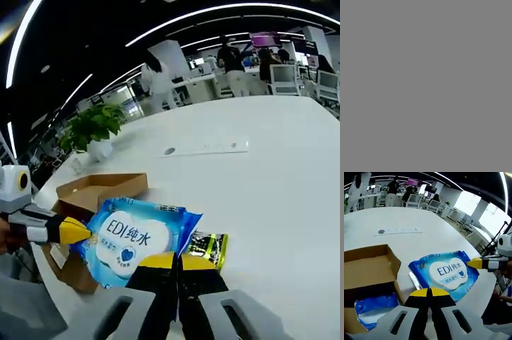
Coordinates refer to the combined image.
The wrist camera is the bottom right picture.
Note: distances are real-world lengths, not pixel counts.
The spot at [396, 234] and the spot at [428, 209] are 286.0 cm apart.
By my estimate, the spot at [404, 212] is 60.9 cm from the camera.
Checking the white table seen at [385, 219] against the blue wipes pack seen at [444, 272], the farther from the camera turns out to be the white table.
Along the camera's viewing axis, the spot at [462, 289] is 13.8 cm out.
Out of the spot at [396, 234] and the spot at [428, 209], closest to the camera is the spot at [396, 234].
Measured from the camera, the closer of the spot at [413, 200] and the spot at [483, 226] is the spot at [413, 200].
The direct distance between the blue wipes pack seen at [444, 272] and the white table seen at [385, 219] works out to 53.0 cm.
